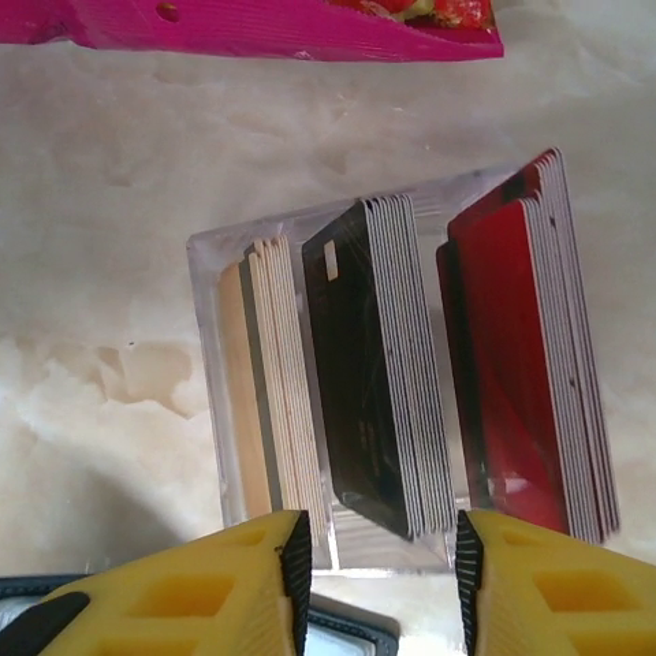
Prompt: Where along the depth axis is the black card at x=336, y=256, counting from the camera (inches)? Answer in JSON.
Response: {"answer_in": 5.8}

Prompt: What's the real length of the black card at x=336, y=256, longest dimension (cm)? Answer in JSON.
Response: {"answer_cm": 8.3}

